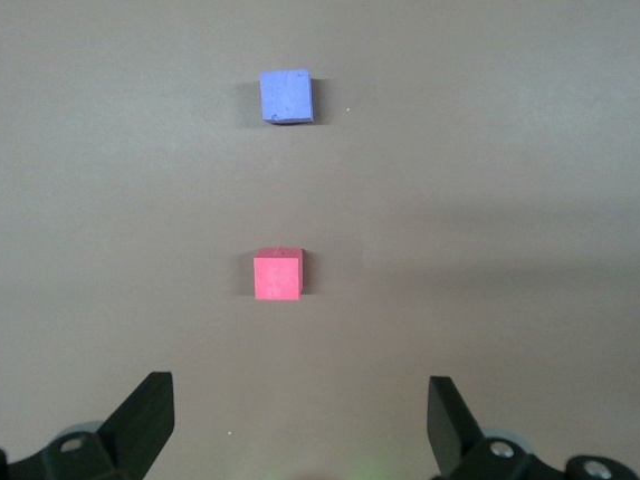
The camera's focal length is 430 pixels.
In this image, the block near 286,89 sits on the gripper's left.
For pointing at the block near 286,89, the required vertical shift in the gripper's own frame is up.
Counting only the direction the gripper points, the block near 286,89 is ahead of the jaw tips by 39.2 centimeters.
